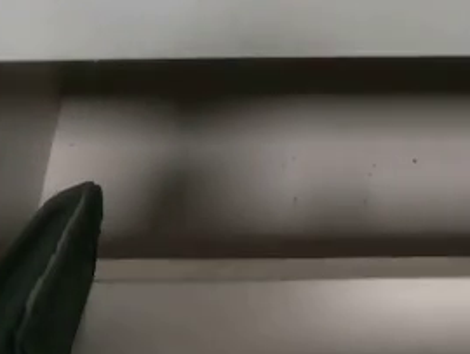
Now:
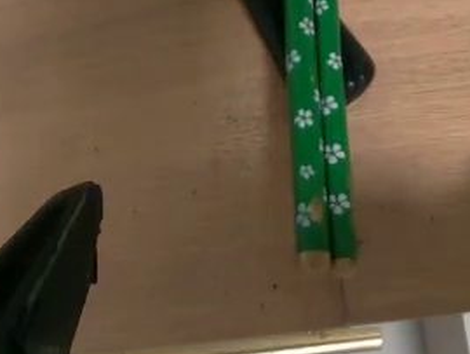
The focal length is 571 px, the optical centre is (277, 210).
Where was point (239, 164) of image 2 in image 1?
out of view
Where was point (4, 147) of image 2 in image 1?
out of view
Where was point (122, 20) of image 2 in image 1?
out of view
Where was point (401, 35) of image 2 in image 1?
out of view
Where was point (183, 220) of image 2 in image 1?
out of view
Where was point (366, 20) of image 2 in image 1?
out of view
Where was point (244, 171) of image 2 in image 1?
out of view
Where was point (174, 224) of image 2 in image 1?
out of view
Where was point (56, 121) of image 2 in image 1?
out of view
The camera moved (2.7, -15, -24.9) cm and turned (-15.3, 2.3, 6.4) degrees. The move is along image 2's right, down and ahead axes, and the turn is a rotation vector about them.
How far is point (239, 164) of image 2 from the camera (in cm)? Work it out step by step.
Same point in image 1: out of view, so can't triangulate
Estimated depth: about 15.0 cm
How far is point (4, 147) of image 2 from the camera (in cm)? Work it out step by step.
Same point in image 1: out of view, so can't triangulate
Estimated depth: about 15.2 cm
